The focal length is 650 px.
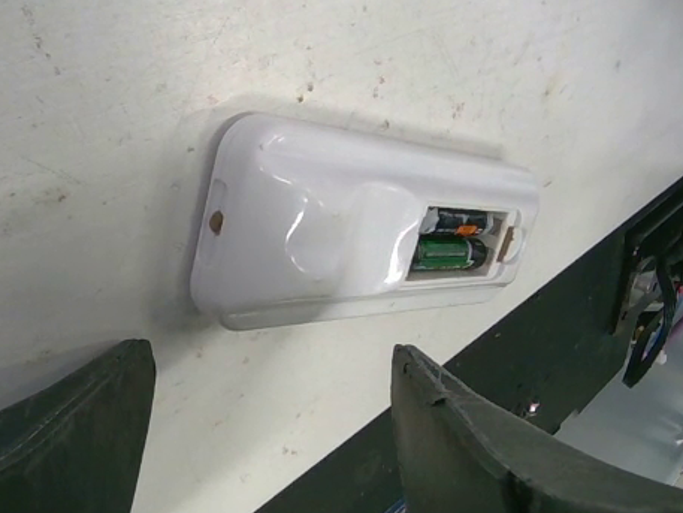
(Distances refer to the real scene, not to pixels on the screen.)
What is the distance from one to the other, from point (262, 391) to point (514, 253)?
9.7 cm

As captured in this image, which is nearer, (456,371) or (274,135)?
(274,135)

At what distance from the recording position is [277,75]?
5.85 inches

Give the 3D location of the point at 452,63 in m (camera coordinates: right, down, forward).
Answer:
(0.032, -0.056, 0.195)

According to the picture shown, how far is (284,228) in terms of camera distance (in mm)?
138

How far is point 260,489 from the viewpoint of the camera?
0.667 ft

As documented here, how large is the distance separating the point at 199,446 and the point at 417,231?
0.084 meters

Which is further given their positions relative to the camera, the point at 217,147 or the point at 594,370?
the point at 594,370

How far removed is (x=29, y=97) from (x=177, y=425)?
91 millimetres

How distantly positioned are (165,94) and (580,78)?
183 mm

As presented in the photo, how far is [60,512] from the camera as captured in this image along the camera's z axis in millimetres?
88

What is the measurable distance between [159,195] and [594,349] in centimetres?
32.7

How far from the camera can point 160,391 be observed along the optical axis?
15.7 centimetres

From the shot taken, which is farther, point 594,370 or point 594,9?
point 594,370

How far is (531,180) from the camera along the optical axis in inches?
8.68

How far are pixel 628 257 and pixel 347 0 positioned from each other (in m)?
0.271

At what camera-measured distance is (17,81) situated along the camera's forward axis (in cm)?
10.8

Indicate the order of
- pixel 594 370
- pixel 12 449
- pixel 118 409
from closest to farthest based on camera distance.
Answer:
pixel 12 449 < pixel 118 409 < pixel 594 370

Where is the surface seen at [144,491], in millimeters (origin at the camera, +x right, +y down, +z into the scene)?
(-52, 62, 165)

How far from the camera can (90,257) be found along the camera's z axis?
130mm

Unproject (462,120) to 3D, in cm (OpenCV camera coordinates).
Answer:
(3.8, -4.3, 21.0)

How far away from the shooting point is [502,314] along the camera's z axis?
28.5cm

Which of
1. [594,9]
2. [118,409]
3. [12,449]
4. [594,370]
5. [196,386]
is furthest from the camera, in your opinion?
[594,370]
